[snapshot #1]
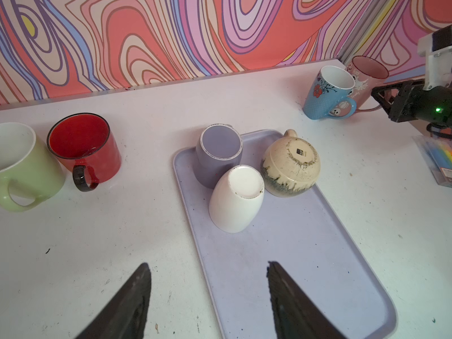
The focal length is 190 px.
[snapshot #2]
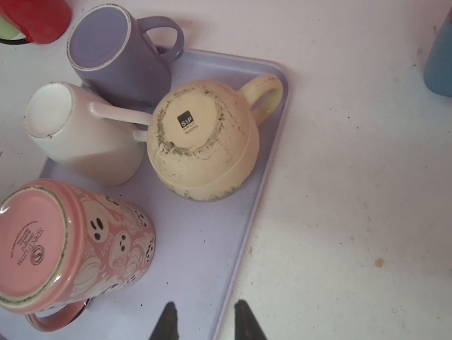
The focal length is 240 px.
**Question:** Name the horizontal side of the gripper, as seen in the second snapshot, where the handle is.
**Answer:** Left.

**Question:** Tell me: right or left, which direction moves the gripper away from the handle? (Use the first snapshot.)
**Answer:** Right.

